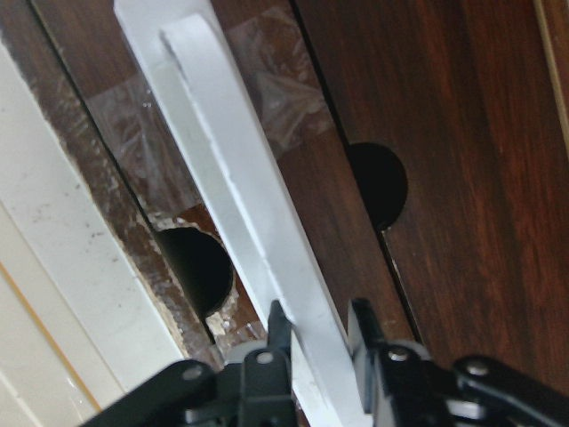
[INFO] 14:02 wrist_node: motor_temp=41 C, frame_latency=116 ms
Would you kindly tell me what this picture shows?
It shows a black gripper at a white bar on dark brown wooden panels with rounded cut-outs.
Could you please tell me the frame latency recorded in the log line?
116 ms
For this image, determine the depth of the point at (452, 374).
0.107 meters
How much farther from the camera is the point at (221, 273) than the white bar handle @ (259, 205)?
0.039 meters
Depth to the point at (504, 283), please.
0.194 meters
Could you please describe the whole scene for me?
A black robotic gripper is positioned around a long white bar in front of dark brown wood-grain panels that look like drawer fronts. The panels have dark rounded cut-outs, one of them with chipped edges, and clear tape is stuck across part of the surface. A pale, cream-coloured surface runs along the left side.
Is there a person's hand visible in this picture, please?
No, there isn't.
